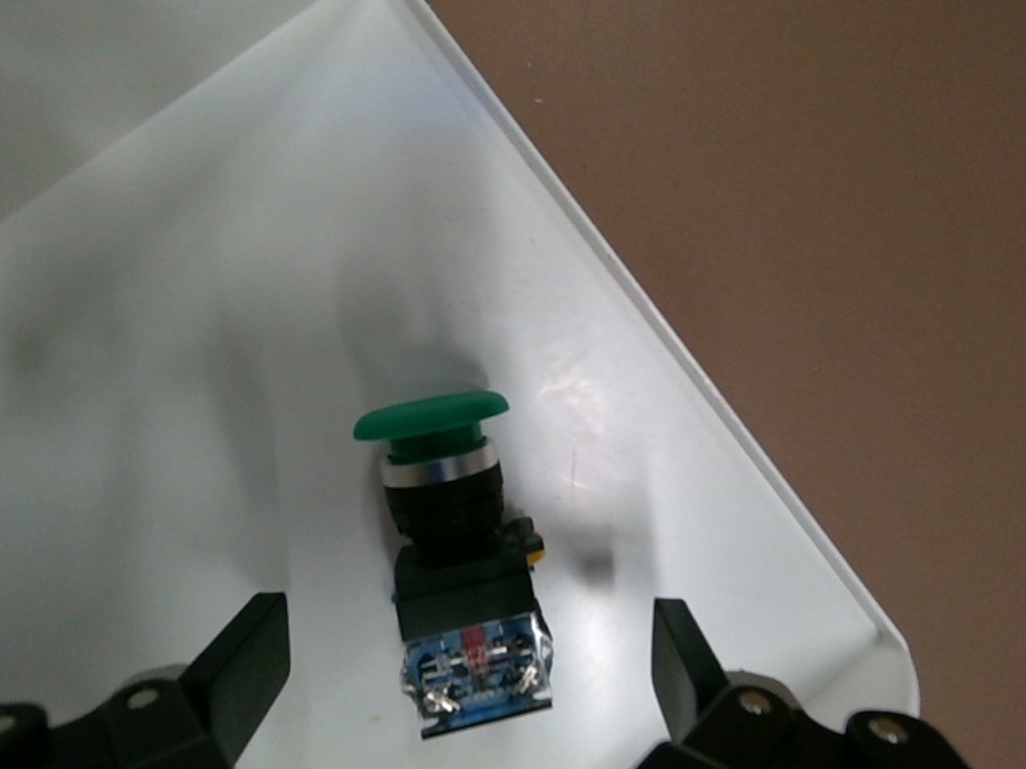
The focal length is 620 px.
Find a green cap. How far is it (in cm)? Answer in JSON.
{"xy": [428, 422], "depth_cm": 14.6}
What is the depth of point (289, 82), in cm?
16.8
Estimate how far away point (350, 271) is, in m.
0.171
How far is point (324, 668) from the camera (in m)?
0.173
